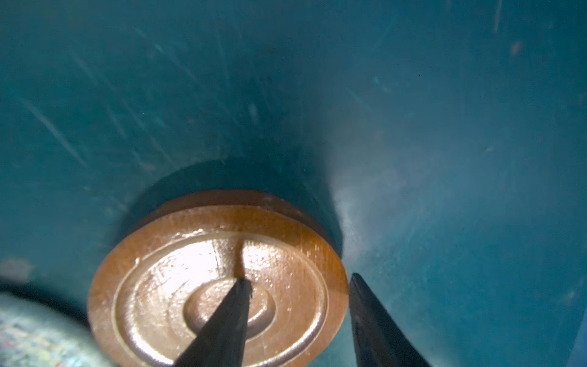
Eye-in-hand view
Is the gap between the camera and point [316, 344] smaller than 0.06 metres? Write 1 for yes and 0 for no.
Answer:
0
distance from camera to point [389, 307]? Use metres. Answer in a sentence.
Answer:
Relative to the camera, point [389, 307] sits at a depth of 0.127 metres.
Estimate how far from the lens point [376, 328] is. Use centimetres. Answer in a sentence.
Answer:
Point [376, 328] is at a depth of 6.4 centimetres.
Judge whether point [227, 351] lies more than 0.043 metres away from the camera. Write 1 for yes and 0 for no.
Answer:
1
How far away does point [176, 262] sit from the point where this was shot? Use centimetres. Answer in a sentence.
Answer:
Looking through the camera, point [176, 262] is about 7.9 centimetres away.
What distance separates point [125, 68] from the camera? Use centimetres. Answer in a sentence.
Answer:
The camera is separated from point [125, 68] by 6.4 centimetres.
